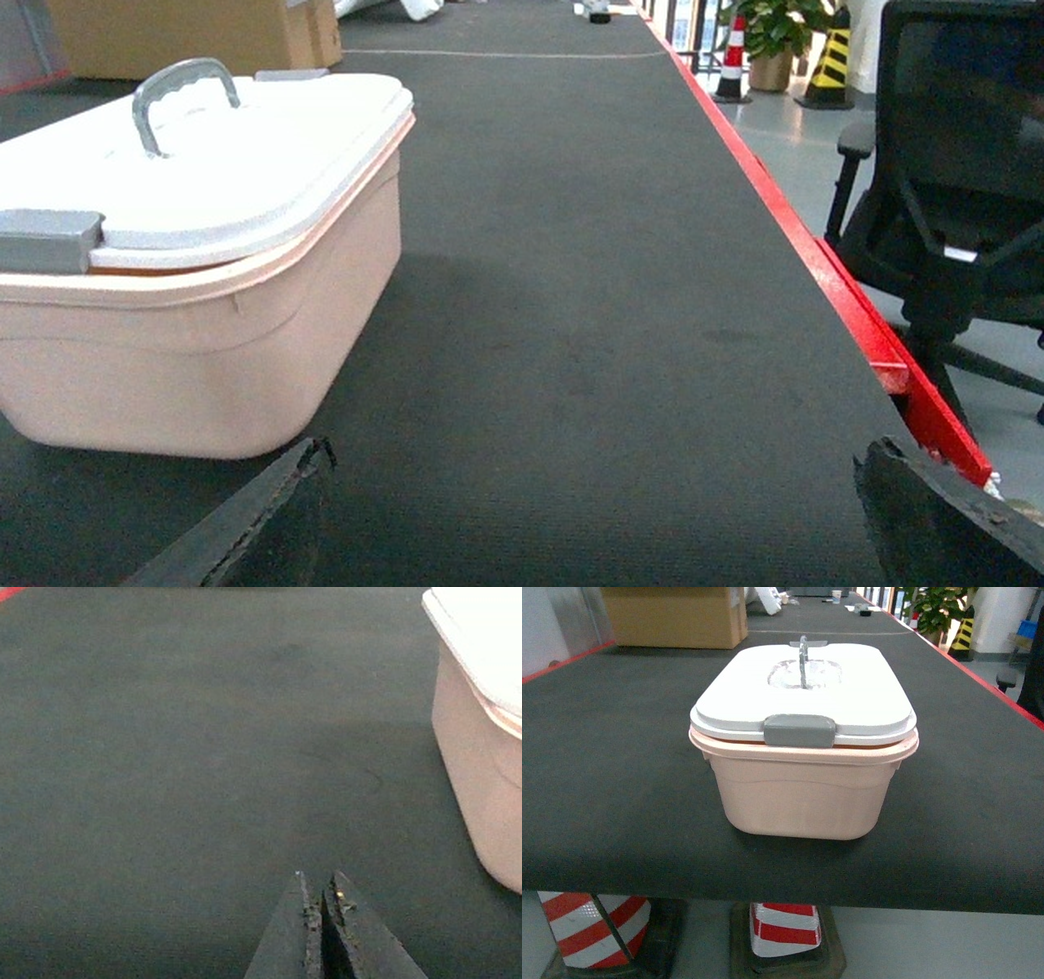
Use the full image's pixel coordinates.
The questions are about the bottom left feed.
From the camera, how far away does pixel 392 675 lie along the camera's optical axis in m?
0.769

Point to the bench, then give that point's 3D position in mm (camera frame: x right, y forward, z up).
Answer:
[132,770], at (-124, 545, 11)

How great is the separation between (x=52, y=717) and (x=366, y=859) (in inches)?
15.63

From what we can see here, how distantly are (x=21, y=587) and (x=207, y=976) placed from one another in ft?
3.331

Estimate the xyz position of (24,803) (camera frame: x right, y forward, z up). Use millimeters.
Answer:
(-207, 498, -18)

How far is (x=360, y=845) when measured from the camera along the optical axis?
0.457 meters

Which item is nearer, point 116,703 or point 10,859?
point 10,859

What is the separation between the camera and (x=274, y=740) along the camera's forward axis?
1.984 ft

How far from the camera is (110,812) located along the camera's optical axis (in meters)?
0.489

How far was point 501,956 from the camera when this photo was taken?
37.9 cm

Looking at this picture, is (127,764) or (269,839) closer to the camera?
(269,839)

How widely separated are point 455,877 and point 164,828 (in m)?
0.234

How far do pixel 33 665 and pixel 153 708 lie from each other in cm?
22.5

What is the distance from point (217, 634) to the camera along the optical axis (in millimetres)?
900

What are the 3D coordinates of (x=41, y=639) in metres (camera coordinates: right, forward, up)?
(-0.336, 0.861, 0.220)

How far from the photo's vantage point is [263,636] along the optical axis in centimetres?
89.8

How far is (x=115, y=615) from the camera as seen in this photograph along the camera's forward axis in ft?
3.205

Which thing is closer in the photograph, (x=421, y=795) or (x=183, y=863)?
(x=183, y=863)
